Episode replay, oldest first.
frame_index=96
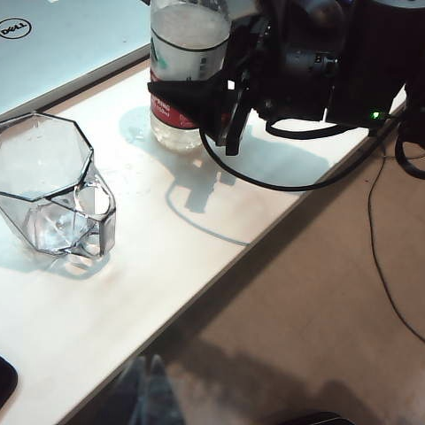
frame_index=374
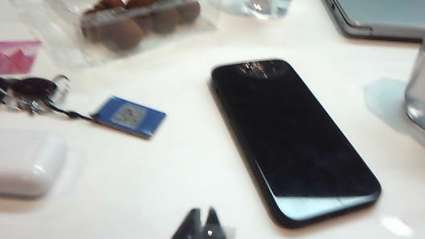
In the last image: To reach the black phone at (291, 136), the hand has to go right.
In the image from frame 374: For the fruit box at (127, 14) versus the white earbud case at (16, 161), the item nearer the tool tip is the white earbud case.
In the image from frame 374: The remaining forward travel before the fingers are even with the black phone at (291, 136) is 6 inches.
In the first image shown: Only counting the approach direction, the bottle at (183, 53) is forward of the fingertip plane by 12 inches.
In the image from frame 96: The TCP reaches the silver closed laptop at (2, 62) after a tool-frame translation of 8 inches left, 0 inches up and 16 inches forward.
